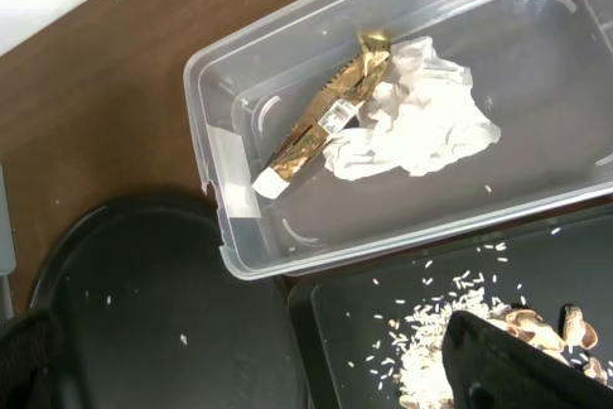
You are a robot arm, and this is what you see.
How far away from the fingertips is the black rectangular tray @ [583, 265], in inches? Just the number. -> 13
